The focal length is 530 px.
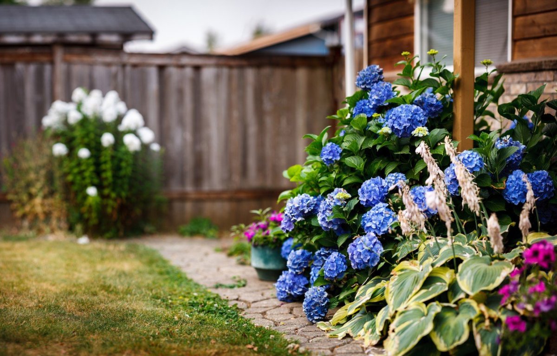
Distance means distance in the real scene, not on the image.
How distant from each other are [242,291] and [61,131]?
310 centimetres

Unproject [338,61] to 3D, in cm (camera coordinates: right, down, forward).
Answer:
(75, -146, 668)

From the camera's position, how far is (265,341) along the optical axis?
9.07ft

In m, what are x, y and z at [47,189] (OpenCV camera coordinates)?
(-2.59, 0.13, 5.99)

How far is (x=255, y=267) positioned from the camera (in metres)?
4.18

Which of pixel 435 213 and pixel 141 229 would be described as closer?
pixel 435 213

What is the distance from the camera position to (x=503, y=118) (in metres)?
4.50

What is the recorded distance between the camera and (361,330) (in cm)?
285

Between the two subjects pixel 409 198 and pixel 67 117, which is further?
pixel 67 117

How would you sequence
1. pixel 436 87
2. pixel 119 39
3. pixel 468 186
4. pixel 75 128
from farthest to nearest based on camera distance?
pixel 119 39 → pixel 75 128 → pixel 436 87 → pixel 468 186

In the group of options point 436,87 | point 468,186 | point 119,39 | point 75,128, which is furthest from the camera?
point 119,39

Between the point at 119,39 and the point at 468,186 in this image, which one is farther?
the point at 119,39

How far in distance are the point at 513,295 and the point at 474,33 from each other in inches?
69.1

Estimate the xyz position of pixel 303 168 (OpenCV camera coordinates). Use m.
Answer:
(0.18, -0.07, 3.79)

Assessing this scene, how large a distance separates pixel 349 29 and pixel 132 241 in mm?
3314

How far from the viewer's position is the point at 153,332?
9.23 ft

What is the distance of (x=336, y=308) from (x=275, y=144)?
11.3ft

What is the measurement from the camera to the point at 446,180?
2.97 meters

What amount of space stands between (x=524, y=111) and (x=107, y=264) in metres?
3.45

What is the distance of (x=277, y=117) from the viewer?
665 centimetres

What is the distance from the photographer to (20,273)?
411cm

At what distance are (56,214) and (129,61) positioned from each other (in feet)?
6.39

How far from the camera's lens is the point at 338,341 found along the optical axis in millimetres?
2840
